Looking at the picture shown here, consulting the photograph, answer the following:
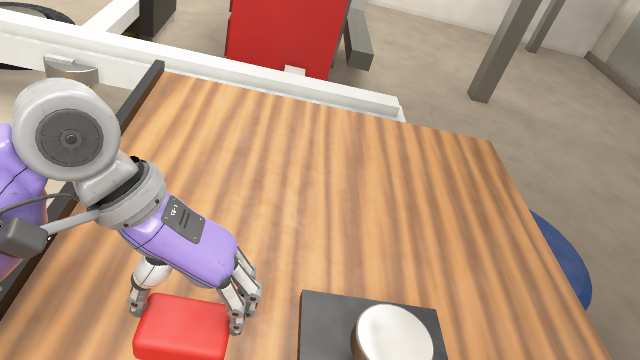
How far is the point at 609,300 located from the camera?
207.1 centimetres

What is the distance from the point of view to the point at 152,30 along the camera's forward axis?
2.93 meters

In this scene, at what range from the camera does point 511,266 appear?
784 millimetres

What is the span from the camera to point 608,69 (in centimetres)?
505.4

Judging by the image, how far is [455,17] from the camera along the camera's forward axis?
5192 millimetres

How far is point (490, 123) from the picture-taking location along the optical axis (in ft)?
10.83

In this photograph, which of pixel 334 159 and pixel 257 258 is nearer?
pixel 257 258

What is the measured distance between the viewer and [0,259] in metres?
0.29

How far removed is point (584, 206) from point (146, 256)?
9.554 ft

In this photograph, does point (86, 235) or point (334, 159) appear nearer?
point (86, 235)

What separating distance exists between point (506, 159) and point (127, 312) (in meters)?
2.81

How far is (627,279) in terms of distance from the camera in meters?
2.23

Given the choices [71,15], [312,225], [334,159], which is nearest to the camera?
[312,225]

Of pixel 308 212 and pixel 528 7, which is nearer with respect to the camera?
pixel 308 212

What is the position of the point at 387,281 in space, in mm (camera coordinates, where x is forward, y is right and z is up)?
(686, 106, -159)

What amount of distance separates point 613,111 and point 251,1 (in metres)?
3.67

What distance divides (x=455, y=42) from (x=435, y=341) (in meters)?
4.62

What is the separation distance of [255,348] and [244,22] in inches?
86.23

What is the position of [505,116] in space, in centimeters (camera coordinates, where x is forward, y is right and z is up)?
(347.1, 146.8, 50.2)

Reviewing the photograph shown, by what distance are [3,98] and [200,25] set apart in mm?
1629

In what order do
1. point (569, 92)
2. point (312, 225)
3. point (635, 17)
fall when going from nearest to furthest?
point (312, 225)
point (569, 92)
point (635, 17)

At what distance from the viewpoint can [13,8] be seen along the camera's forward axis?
8.364ft

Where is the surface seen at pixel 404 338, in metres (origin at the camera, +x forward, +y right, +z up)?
(0.512, 0.099, -0.185)
